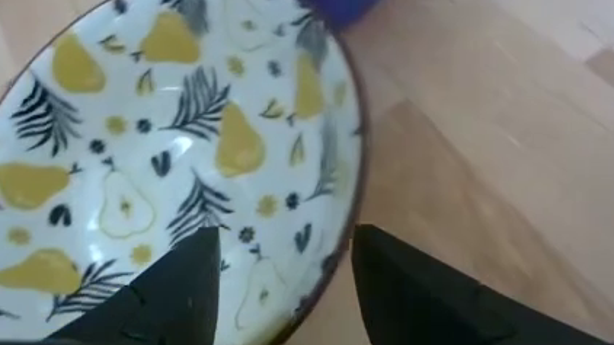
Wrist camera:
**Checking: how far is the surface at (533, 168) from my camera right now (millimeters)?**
Around 149 millimeters.

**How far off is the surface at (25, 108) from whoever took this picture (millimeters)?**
I'd estimate 146 millimeters.

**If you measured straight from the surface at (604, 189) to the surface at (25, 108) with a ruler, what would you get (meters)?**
roughly 0.178 meters

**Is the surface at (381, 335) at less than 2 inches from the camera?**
No.

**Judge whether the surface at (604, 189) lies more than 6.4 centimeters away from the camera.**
Yes.

